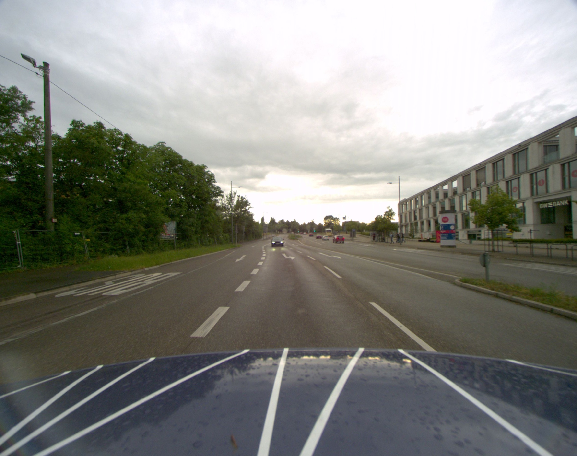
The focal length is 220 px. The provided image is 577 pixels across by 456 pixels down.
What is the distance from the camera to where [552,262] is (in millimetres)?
12975

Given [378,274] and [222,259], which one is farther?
[222,259]

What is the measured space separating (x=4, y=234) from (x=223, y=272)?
34.2ft

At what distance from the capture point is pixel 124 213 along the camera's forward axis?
18.2 meters

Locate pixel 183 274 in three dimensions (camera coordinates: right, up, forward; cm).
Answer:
(-521, -229, 1088)

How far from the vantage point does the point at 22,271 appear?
407 inches

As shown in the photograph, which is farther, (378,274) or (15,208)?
(15,208)

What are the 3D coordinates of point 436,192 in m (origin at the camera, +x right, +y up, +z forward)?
(43.46, 10.19, 66.34)

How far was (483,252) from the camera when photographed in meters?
18.5

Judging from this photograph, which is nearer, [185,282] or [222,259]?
[185,282]

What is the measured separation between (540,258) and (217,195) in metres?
34.6

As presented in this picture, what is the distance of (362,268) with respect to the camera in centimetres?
1069

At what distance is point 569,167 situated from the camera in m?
28.2

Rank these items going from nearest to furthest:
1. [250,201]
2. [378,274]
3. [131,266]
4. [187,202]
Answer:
[378,274], [131,266], [187,202], [250,201]

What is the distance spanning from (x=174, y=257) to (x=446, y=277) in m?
15.7

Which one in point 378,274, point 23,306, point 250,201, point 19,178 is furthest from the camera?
point 250,201

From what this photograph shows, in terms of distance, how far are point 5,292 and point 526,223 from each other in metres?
51.5

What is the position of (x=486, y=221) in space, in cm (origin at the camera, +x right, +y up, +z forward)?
(1601, 50, 1826)

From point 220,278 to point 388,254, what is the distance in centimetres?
1521

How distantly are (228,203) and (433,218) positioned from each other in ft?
182

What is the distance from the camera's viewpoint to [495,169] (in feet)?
132

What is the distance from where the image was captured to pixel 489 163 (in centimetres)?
4086

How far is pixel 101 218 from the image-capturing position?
53.2 feet
